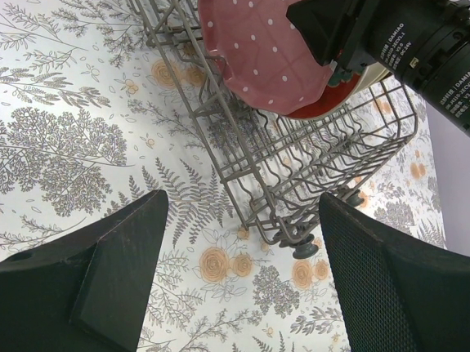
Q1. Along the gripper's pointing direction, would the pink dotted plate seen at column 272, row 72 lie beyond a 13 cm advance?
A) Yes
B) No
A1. A) Yes

